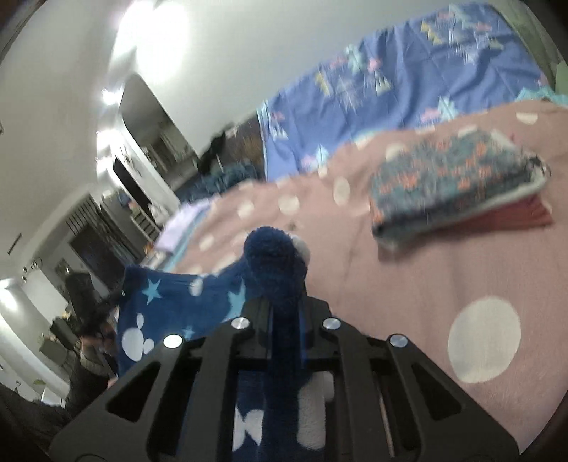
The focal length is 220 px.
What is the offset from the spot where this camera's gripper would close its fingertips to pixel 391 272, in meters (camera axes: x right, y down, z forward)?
(0.118, 0.017, 0.089)

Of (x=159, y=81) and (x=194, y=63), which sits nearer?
(x=194, y=63)

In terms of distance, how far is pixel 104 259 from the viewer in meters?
3.411

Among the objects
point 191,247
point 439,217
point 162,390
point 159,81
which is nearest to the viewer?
point 162,390

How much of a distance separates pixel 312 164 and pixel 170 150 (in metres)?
3.577

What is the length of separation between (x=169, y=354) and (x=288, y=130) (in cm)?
114.4

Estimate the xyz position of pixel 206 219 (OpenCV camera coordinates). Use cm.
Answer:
(-32.5, -2.3, 87.4)

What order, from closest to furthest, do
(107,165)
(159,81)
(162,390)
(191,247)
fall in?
(162,390) < (191,247) < (159,81) < (107,165)

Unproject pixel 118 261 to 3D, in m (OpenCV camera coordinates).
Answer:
(-3.468, 0.770, 3.551)

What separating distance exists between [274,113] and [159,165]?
3.085m

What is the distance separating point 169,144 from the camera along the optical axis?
11.400 ft

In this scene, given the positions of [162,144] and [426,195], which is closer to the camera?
[426,195]

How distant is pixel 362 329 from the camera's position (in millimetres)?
189

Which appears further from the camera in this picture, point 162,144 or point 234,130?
point 162,144

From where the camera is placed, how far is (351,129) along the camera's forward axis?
84.6 cm

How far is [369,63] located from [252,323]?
1.016 m

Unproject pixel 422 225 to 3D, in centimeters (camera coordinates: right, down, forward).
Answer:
(15.4, 0.0, 20.7)

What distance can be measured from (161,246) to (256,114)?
0.905m

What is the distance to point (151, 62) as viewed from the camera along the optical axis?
4.359 ft

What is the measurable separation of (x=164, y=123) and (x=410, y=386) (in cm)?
425.8

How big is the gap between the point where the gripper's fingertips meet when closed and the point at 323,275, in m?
0.171

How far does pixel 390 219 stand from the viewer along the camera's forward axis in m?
0.225

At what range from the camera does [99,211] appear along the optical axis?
11.097ft

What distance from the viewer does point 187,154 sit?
362.3 cm

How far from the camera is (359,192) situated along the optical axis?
541 millimetres

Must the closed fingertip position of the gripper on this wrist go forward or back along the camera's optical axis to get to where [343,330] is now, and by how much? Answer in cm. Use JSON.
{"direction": "back", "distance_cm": 5.6}

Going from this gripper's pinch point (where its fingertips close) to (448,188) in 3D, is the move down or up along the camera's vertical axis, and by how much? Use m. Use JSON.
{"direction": "up", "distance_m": 0.077}
